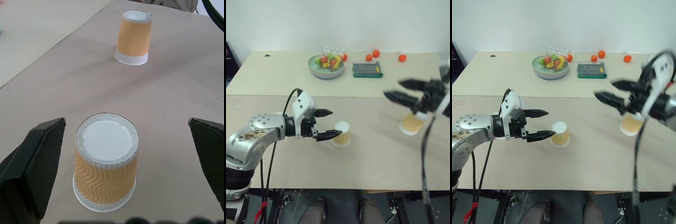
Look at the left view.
How far away does the spot at pixel (106,189) sit from the point where this was shot? Use centimetres.
Answer: 16.0 cm
How far away does the spot at pixel (195,132) sit from the point where this was shot? Use centimetres.
Answer: 9.8 cm
How far away does the cup at (106,161) sit from the point where this was shot? Use centimetres.
Answer: 13.3 cm
How far away does the spot at pixel (24,124) sit from the point where this was shot? Use centimetres.
Answer: 25.5 cm
How far away does the spot at pixel (199,85) sit from the point where this was shot? Use centimetres.
Answer: 34.7 cm
How far away does the spot at pixel (40,161) sit from the point where this was shot? Use centimetres.
Answer: 6.8 cm
camera to the spot at pixel (1,75) distance pls
Use centimetres.
Answer: 32.8 cm
